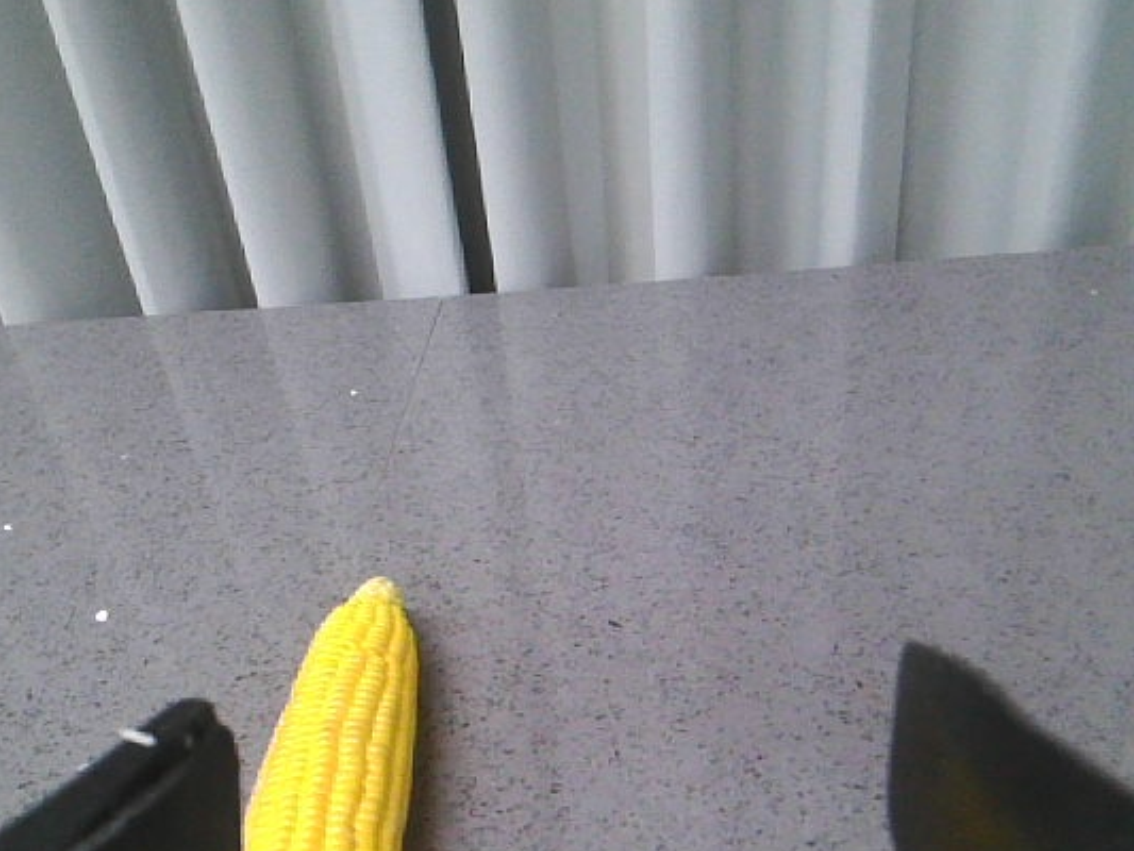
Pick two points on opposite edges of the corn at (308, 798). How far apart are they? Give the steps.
Real span: about 4.9 cm
Edge pixels: (253, 787), (407, 819)
Span in the image = sqrt((407 - 253)^2 + (819 - 787)^2) = 157 px
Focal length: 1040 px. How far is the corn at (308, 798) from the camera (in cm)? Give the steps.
Distance = focal length * real span / span in the image = 1040 * 4.9 / 157 = 32.5 cm
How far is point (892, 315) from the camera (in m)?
0.658
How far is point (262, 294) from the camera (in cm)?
77.7
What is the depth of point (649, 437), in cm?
56.4
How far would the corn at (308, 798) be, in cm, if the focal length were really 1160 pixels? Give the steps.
Distance = focal length * real span / span in the image = 1160 * 4.9 / 157 = 36.2 cm
